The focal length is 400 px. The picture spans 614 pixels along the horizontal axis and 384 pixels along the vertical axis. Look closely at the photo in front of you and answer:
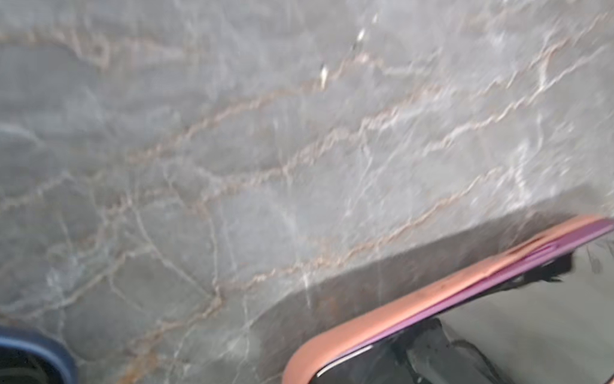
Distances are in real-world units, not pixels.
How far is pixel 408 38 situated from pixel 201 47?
0.199 ft

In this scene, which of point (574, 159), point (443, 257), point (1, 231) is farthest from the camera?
point (574, 159)

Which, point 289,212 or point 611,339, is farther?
point 611,339

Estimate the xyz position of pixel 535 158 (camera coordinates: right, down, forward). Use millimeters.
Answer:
(86, -11, 149)

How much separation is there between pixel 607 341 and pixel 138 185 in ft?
0.578

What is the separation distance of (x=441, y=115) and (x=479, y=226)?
3.9 centimetres

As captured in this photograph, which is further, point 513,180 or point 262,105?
point 513,180

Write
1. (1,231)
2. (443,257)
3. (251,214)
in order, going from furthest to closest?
1. (443,257)
2. (251,214)
3. (1,231)

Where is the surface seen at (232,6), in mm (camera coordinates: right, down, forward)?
(-17, -41, 105)

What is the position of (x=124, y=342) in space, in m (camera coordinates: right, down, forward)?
(-0.044, 0.035, 0.096)

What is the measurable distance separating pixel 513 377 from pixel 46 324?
5.45 inches

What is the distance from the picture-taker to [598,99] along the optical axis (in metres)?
0.161

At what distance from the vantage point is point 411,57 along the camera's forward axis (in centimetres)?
12.6

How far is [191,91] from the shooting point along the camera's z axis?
0.102m

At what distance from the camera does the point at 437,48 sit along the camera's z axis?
0.425 ft

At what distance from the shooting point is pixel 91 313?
0.307ft

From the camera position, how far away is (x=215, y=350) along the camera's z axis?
10.4cm

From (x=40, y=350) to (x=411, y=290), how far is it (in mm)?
101

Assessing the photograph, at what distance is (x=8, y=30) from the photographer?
89 mm

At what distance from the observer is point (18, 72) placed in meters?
0.089

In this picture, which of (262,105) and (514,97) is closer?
(262,105)

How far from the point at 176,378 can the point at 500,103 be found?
131 mm

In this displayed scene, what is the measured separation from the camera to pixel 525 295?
12.7 cm
